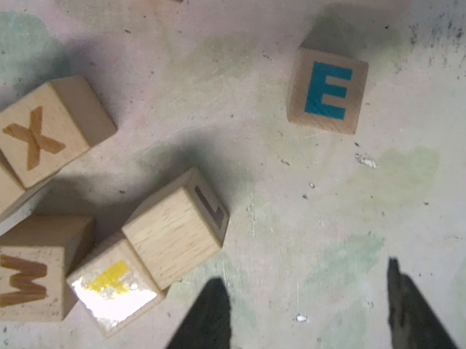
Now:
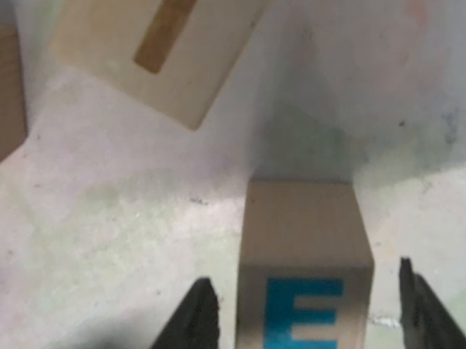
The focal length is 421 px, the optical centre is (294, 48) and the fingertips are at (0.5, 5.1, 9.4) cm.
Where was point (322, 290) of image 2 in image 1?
[340, 74]
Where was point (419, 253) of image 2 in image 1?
[392, 114]
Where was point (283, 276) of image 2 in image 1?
[322, 61]
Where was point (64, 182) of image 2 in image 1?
[194, 32]
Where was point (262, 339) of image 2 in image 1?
[305, 100]
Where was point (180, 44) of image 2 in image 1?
out of view
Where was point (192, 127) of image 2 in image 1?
out of view
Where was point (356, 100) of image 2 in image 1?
[363, 9]
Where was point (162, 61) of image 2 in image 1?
out of view
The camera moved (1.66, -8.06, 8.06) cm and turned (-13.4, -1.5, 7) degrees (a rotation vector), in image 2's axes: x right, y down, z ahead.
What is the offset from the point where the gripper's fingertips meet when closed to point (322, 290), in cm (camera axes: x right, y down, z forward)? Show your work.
Same point in image 1: (340, 74)
Lens distortion: small
Without the rotation = (340, 74) rotated by (13.4, 1.5, -7) degrees = (349, -32)
Disparity in y = -32 - 290 = -322 px
Pixels from centre = -32 - 48 = -80 px
Depth = (focal length * move down - pixels from centre * move ahead) / disparity = (421 * (-8.06) - (-80) * 8.06) / (-322) = (-3393.26 - (-644.8)) / (-322) = -2748.46 / (-322) = 8.5 cm
Right of the camera: about 0.6 cm
Down from the camera: about 4.6 cm
Offset = (right, down, depth) - fingertips = (0.6, 4.6, 8.5) - (0.5, 5.1, 9.4) = (0.1, -0.5, -0.9) cm
Would the fingertips close on that exact spot? yes
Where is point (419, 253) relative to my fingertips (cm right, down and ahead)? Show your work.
Same point in image 1: (392, 114)
Lens distortion: small
Without the rotation = (392, 114) rotated by (13.4, 1.5, -7) degrees = (404, 2)
Disparity in y = 2 - 253 = -251 px
Pixels from centre = 2 - 48 = -46 px
Depth = (focal length * move down - pixels from centre * move ahead) / disparity = (421 * (-8.06) - (-46) * 8.06) / (-251) = (-3393.26 - (-370.76)) / (-251) = -3022.5 / (-251) = 12.0 cm
Right of the camera: about 3.6 cm
Down from the camera: about 5.5 cm
Offset = (right, down, depth) - fingertips = (3.6, 5.5, 12.0) - (0.5, 5.1, 9.4) = (3.1, 0.4, 2.6) cm
Would the fingertips close on that exact spot? no
